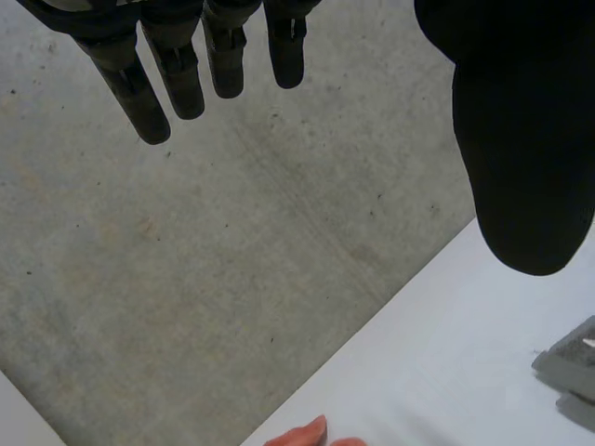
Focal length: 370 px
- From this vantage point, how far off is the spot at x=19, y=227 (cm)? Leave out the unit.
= 62.4
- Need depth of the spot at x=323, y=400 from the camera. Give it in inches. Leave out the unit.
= 21.9
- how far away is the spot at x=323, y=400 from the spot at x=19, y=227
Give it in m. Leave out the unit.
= 0.589
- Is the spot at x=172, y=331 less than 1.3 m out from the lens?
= Yes.
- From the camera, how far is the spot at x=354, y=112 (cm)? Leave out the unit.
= 75.0
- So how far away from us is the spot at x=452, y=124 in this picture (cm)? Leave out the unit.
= 78.7
